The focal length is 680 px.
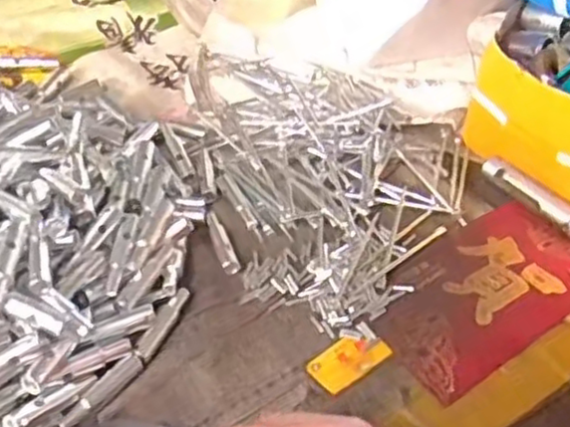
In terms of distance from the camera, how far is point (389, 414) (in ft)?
1.19

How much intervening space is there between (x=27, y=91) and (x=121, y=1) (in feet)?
0.49

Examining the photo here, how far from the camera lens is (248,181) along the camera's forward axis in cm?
48.6

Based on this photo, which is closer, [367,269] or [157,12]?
[367,269]

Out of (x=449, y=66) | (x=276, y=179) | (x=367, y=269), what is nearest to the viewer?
(x=367, y=269)

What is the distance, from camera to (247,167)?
1.619 feet

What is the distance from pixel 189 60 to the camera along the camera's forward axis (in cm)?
59.8

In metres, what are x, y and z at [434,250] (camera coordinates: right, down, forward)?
(0.096, 0.023, 0.438)

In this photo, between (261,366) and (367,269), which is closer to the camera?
(261,366)

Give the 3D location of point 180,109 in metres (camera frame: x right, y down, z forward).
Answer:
(-0.083, -0.083, 0.542)

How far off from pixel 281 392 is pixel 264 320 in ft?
0.16

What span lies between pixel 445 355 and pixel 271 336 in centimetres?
9.9

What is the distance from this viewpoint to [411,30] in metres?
0.57

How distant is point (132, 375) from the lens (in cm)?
37.3

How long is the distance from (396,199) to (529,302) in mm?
111

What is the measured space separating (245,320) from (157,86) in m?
0.25

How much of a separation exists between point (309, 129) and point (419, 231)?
0.12 m

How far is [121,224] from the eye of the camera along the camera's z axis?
415mm

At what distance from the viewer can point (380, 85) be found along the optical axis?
1.878 feet

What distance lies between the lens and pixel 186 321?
15.86 inches

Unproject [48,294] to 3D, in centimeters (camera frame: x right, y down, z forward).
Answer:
(-12.6, 4.3, 36.6)

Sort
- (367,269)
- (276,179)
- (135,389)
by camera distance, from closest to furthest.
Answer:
(135,389)
(367,269)
(276,179)

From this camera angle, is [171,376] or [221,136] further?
[221,136]
